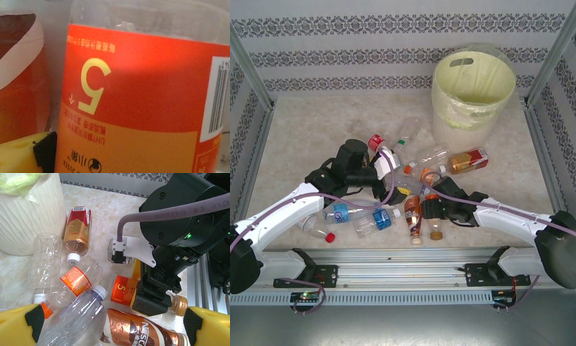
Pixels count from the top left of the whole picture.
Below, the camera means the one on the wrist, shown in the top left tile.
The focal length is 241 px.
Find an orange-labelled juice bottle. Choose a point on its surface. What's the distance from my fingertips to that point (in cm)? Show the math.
Where the fingertips would meet: pixel (151, 144), depth ~ 9.3 cm
Orange-labelled juice bottle: pixel (138, 106), depth ~ 6.2 cm
Forward = object depth - fingertip depth = 6.2 - 9.3 = -3.1 cm
Right of the fingertips ~ -0.4 cm
Down from the fingertips ~ -2.2 cm
Total distance = sqrt(forward**2 + right**2 + down**2) = sqrt((-3.1)**2 + (-0.4)**2 + (-2.2)**2) = 3.8 cm
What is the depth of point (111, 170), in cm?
6.4
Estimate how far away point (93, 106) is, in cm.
6.5
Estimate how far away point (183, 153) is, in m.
0.065
